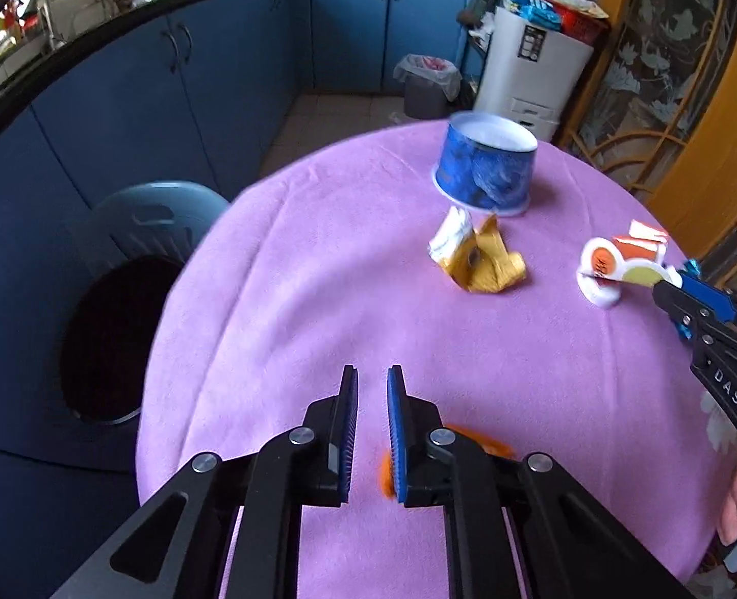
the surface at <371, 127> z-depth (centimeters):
134.8
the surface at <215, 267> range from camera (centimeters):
20.4
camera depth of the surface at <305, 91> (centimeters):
148.4
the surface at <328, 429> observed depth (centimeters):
8.5
